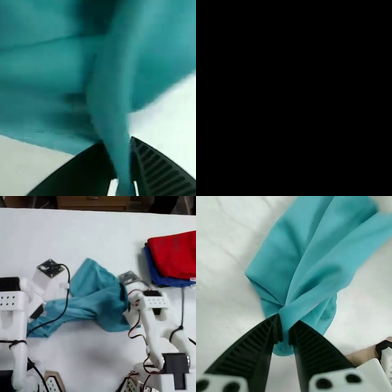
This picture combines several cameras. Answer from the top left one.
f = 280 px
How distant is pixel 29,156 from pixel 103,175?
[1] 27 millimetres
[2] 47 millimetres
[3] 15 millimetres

2

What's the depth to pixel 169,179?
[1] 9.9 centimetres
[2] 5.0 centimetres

1

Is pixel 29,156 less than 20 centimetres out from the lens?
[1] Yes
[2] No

1

